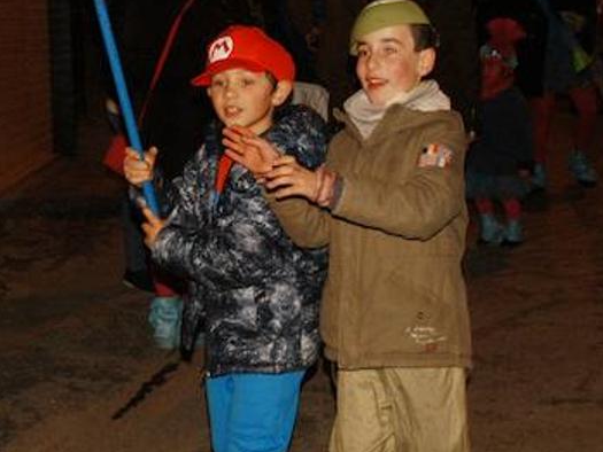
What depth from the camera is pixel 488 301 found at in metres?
6.98

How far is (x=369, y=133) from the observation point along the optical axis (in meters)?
3.50

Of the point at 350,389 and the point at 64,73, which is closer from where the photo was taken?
the point at 350,389

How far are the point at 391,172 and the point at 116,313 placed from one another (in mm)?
3596

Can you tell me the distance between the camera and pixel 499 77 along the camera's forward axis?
8.13 meters

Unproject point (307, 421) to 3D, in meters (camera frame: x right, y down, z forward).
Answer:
(0.02, 0.71, 5.31)

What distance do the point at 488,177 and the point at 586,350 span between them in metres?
2.04

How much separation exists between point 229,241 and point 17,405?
7.63 feet

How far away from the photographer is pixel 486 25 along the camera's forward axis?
8369 millimetres

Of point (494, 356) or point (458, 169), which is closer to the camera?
point (458, 169)

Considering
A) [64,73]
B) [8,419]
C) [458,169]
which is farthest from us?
[64,73]

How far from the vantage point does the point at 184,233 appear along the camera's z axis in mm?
3533

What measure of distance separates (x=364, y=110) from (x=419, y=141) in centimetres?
19

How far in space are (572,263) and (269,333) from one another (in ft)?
14.8

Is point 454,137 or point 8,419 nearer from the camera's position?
point 454,137

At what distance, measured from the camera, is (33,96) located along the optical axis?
11325mm

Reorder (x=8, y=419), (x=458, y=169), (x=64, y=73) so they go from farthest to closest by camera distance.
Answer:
1. (x=64, y=73)
2. (x=8, y=419)
3. (x=458, y=169)

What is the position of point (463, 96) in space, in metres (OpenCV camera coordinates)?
(0.71, -0.57, 6.43)

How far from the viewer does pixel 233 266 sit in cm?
348

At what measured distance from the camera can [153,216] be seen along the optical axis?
3.57 meters

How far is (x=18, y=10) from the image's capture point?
10.9 metres

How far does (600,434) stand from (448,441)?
1716 mm

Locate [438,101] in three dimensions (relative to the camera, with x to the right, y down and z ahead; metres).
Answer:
(0.33, -0.30, 3.51)
